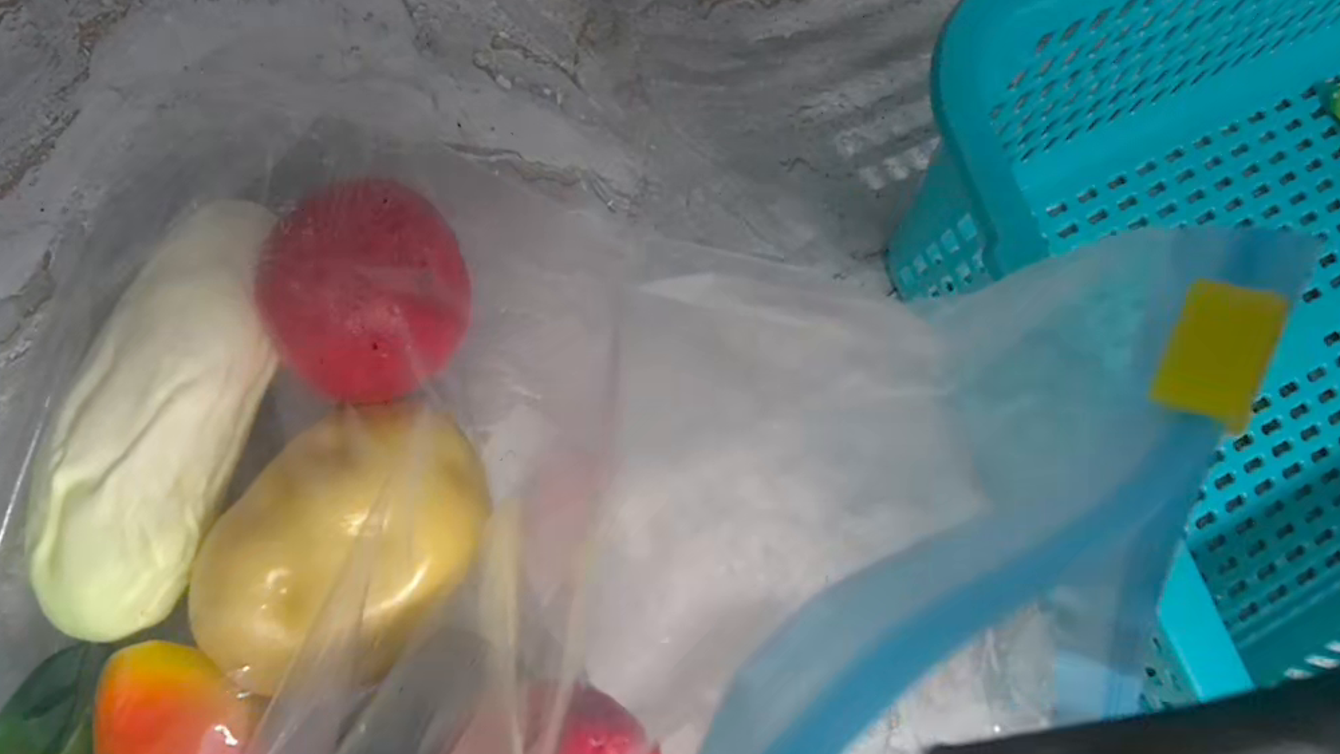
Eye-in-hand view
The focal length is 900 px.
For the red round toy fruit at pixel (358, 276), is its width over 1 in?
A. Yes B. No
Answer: A
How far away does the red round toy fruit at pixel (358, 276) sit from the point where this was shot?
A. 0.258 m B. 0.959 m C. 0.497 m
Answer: A
